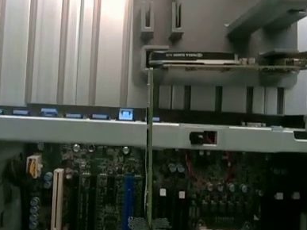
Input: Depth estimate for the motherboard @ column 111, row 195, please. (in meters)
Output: About 0.366 meters
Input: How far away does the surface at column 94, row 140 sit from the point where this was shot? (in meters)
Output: About 0.217 meters
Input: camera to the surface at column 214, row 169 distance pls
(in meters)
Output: About 0.378 meters
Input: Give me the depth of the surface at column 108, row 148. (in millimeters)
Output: About 368 millimeters
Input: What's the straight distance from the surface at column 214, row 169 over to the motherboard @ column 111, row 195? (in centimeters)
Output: About 12.6 centimeters
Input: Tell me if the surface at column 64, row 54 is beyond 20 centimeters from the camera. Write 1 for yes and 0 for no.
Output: 1
